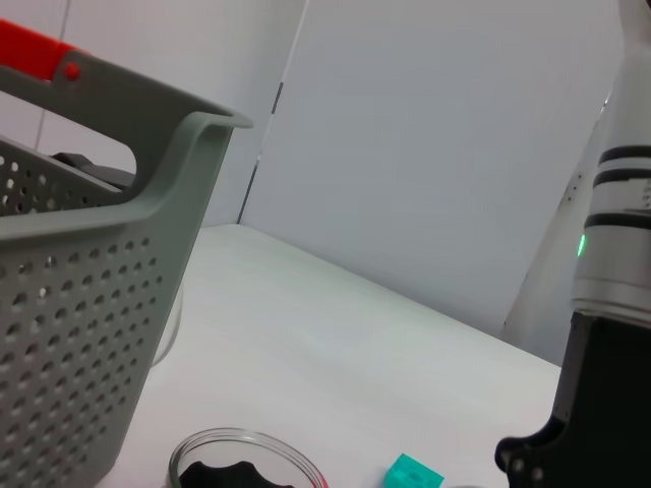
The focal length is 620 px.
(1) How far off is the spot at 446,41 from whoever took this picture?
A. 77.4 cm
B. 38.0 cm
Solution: A. 77.4 cm
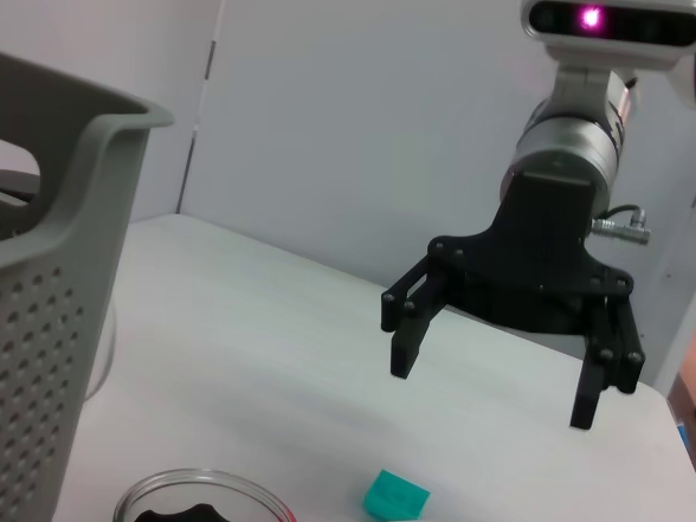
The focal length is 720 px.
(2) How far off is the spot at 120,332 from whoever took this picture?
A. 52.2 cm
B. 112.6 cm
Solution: A. 52.2 cm
